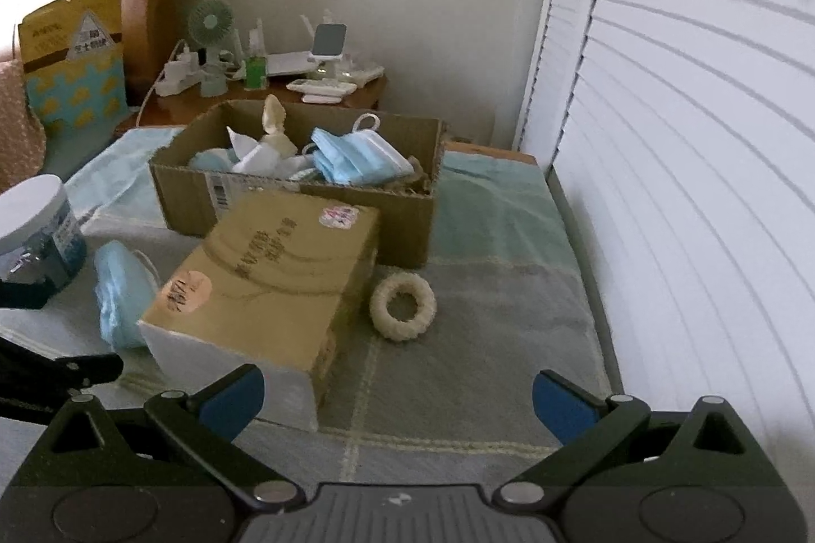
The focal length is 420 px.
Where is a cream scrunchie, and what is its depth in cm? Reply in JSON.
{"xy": [403, 282], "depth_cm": 27.1}
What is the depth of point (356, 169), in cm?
28.2
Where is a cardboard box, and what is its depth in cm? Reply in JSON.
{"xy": [194, 199], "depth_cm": 28.8}
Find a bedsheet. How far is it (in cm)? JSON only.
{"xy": [440, 407], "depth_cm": 22.3}
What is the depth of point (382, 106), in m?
0.973
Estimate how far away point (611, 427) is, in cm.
7.4
